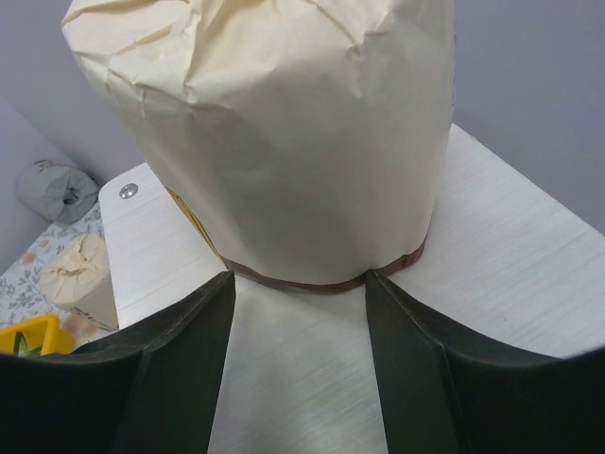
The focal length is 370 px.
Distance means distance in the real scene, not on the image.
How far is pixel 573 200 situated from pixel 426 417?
30.1 centimetres

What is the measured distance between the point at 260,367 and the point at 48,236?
79.7cm

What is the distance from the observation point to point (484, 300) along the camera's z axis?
142 millimetres

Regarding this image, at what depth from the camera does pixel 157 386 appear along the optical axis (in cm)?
7.0

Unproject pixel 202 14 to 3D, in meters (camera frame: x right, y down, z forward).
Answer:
(-0.022, -0.048, 0.081)

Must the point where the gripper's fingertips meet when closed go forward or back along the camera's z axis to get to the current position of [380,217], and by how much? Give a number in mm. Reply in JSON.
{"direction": "back", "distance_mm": 29}

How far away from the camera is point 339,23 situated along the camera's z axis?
0.250ft

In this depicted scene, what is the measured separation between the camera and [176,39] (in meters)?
0.083

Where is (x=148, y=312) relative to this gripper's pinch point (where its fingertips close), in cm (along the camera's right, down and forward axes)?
(-7.1, 1.9, 2.5)

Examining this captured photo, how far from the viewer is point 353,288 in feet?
0.514

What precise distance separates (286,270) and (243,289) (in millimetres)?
41

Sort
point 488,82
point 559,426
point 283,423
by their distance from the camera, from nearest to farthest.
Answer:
point 559,426 → point 283,423 → point 488,82

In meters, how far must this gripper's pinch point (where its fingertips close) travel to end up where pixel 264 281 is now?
0.024

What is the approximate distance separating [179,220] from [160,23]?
0.424 ft

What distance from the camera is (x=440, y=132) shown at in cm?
10.9

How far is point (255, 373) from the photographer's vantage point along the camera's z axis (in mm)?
146

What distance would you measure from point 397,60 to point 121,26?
68 mm

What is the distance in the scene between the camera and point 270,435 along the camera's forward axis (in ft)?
0.432

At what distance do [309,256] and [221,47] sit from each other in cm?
7.2

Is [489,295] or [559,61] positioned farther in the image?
[559,61]

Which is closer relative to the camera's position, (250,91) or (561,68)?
(250,91)

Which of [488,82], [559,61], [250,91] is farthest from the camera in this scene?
[488,82]

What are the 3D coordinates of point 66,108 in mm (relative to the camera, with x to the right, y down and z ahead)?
(-392, -204, 609)

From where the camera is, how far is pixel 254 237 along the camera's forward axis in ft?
0.391

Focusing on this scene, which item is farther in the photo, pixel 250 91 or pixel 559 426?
pixel 250 91

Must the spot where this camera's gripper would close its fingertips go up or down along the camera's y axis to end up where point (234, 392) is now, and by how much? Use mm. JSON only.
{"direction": "down", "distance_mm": 43}

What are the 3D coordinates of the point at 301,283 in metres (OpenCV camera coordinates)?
(-0.001, 0.022, 0.159)
